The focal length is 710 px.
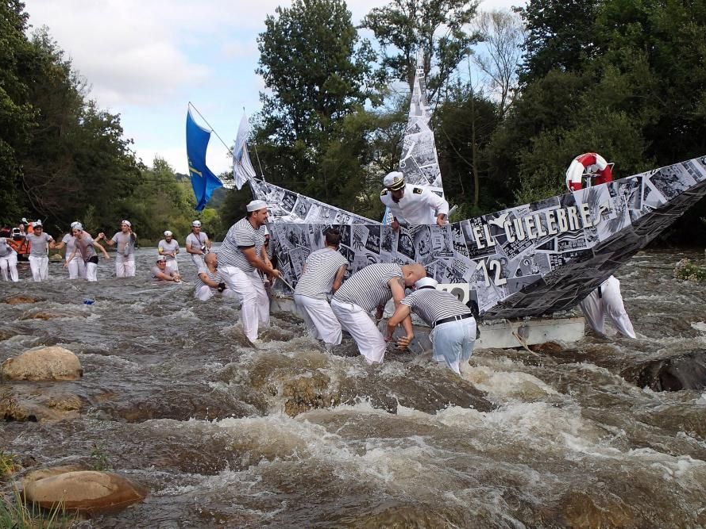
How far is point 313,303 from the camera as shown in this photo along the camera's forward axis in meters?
9.31

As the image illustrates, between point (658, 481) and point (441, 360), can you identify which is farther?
point (441, 360)

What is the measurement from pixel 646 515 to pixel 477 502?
1.18m

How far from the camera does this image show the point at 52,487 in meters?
4.85

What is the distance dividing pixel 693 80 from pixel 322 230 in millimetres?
21602

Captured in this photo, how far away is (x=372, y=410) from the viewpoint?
743 centimetres

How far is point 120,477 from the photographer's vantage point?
5231 mm

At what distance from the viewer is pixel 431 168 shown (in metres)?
13.4

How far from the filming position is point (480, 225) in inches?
356

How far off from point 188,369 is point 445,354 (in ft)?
10.7

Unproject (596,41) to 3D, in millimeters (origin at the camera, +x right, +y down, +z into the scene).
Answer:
(13808, -12637, 39644)

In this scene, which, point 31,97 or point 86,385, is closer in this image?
point 86,385

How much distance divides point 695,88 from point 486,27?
17813 millimetres

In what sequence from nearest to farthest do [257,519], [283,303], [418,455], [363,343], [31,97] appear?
1. [257,519]
2. [418,455]
3. [363,343]
4. [283,303]
5. [31,97]

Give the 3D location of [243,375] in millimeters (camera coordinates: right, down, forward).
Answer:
(-1304, 1324, 8440)

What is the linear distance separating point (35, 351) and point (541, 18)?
4224 centimetres

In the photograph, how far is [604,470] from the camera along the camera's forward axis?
563 cm

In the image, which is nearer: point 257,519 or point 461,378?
point 257,519

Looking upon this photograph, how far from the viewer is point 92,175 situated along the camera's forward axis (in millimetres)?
46742

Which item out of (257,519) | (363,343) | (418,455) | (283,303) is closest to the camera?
(257,519)

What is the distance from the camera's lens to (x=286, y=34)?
173 ft

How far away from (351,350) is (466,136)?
1309 inches

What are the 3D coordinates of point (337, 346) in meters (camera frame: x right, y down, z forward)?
(-0.21, 1.15, 9.81)
